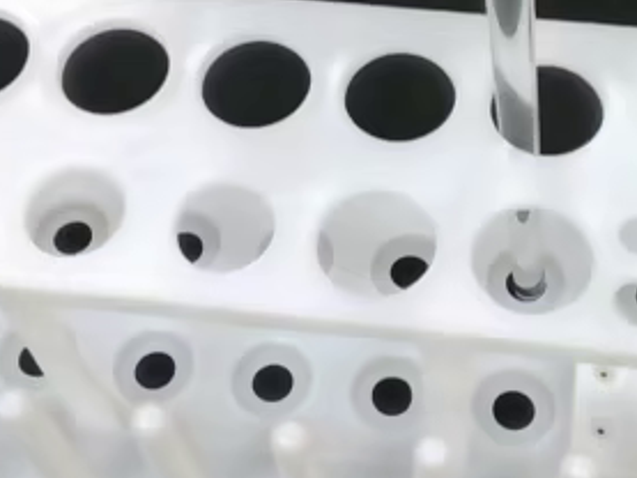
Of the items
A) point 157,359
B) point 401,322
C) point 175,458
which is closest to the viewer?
point 401,322

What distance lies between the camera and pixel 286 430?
0.258 meters

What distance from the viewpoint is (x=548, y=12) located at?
380 millimetres

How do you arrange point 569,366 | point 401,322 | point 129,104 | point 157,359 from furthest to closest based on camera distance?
point 129,104 → point 157,359 → point 569,366 → point 401,322

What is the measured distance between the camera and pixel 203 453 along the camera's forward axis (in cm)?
32.7

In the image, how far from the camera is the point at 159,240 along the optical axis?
10.23 inches

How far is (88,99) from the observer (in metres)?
0.373

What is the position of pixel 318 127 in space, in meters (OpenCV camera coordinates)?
(0.000, -0.021, 0.268)

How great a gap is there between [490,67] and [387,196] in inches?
1.32

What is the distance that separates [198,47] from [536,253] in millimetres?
99

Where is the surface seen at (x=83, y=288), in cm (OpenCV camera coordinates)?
(-4.2, 0.9, 25.6)

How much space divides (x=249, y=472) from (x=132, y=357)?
4.2cm

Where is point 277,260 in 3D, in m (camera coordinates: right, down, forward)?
(-0.008, 0.004, 0.256)

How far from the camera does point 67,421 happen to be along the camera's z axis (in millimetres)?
322

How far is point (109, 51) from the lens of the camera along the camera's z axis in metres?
0.379

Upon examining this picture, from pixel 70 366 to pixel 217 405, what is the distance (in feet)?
0.160

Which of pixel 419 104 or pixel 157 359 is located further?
pixel 419 104

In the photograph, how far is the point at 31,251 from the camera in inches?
10.28

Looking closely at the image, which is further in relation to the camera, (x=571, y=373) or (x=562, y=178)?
(x=571, y=373)

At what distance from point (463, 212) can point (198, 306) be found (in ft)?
0.167

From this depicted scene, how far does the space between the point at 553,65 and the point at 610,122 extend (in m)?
0.017

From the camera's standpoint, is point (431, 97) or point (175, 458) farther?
point (431, 97)

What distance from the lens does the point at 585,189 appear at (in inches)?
10.09
